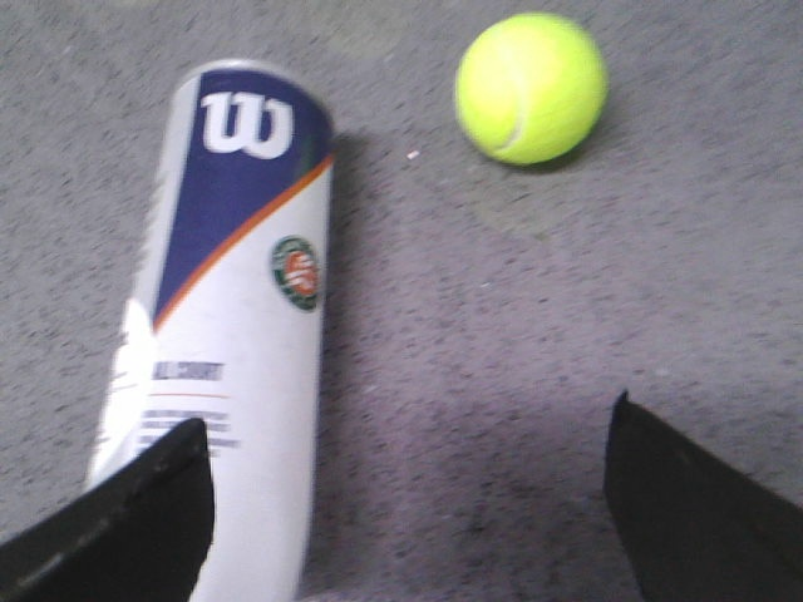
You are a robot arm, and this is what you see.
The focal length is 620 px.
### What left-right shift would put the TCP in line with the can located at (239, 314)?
Left 57 mm

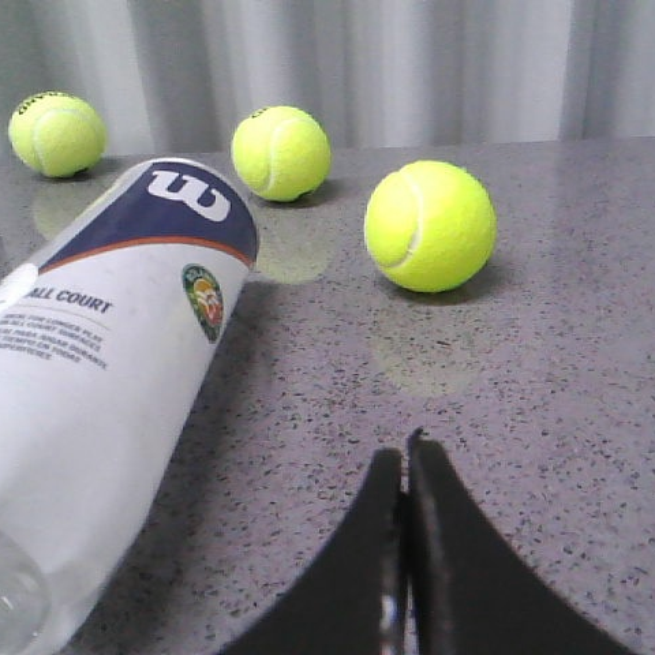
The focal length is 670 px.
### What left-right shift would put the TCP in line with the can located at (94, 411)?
Left 80 mm

